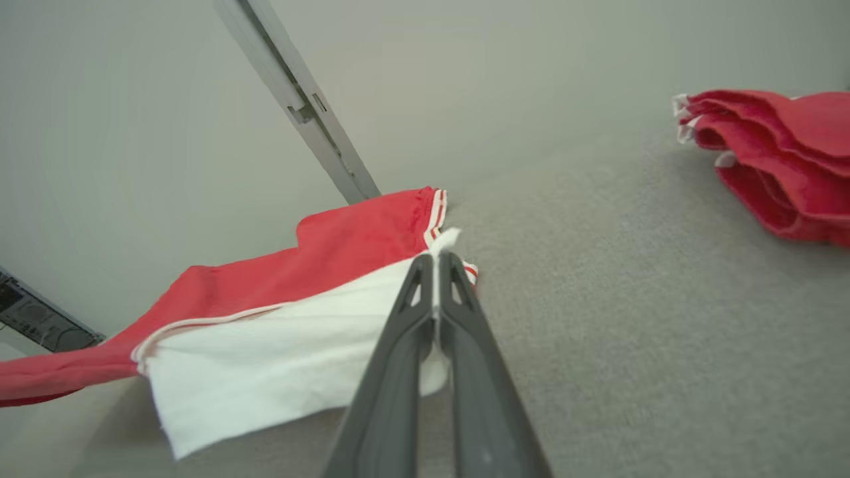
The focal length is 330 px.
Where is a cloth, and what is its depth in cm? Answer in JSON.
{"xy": [783, 166], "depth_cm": 16.1}
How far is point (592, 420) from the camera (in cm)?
15.1
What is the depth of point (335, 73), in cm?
56.7
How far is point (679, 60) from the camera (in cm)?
54.9
